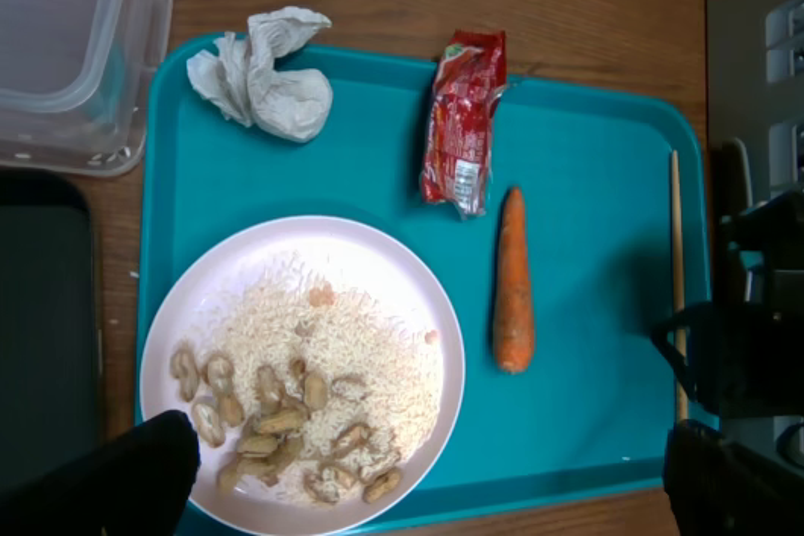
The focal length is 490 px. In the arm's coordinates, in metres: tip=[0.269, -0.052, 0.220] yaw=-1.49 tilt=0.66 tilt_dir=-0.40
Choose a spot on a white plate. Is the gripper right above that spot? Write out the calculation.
White plate: at (348, 252)
Going straight down, the gripper lands at: (311, 358)
Offset right in the image ≈ 0.020 m
Offset up in the image ≈ 0.066 m
Image right, in the arm's axes = (cos(yaw), sin(yaw)) = (cos(-1.49), sin(-1.49)) = (0.081, -0.997)
Image up, in the arm's axes = (-sin(yaw), cos(yaw)) = (0.997, 0.081)
Move = offset right × image right + offset up × image up = 0.020 × (0.081, -0.997) + 0.066 × (0.997, 0.081) = (0.067, -0.015) m
New position = tip + move = (0.269, -0.052) + (0.067, -0.015) = (0.336, -0.067) m
Distance to move = √(0.067² + (-0.015)²) = 0.069 m
Lined up (within 0.02 m)? 0.069 ≥ 0.02, so no
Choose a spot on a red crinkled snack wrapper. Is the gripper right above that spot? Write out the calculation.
Red crinkled snack wrapper: at (469, 79)
Going straight down, the gripper lands at: (311, 358)
Offset right in the image ≈ 0.098 m
Offset up in the image ≈ 0.188 m
Image right, in the arm's axes = (cos(yaw), sin(yaw)) = (cos(-1.49), sin(-1.49)) = (0.081, -0.997)
Image up, in the arm's axes = (-sin(yaw), cos(yaw)) = (0.997, 0.081)
Move = offset right × image right + offset up × image up = 0.098 × (0.081, -0.997) + 0.188 × (0.997, 0.081) = (0.195, -0.082) m
New position = tip + move = (0.269, -0.052) + (0.195, -0.082) = (0.464, -0.134) m
Distance to move = √(0.195² + (-0.082)²) = 0.212 m
Lined up (within 0.02 m)? 0.212 ≥ 0.02, so no
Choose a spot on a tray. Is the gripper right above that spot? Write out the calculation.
Tray: at (563, 424)
Going straight down, the gripper lands at: (311, 358)
Offset right in the image ≈ 0.184 m
Offset up in the image ≈ -0.052 m
Image right, in the arm's axes = (cos(yaw), sin(yaw)) = (cos(-1.49), sin(-1.49)) = (0.081, -0.997)
Image up, in the arm's axes = (-sin(yaw), cos(yaw)) = (0.997, 0.081)
Move = offset right × image right + offset up × image up = 0.184 × (0.081, -0.997) + (-0.052) × (0.997, 0.081) = (-0.037, -0.188) m
New position = tip + move = (0.269, -0.052) + (-0.037, -0.188) = (0.232, -0.240) m
Distance to move = √((-0.037)² + (-0.188)²) = 0.192 m
Lined up (within 0.02 m)? 0.192 ≥ 0.02, so no
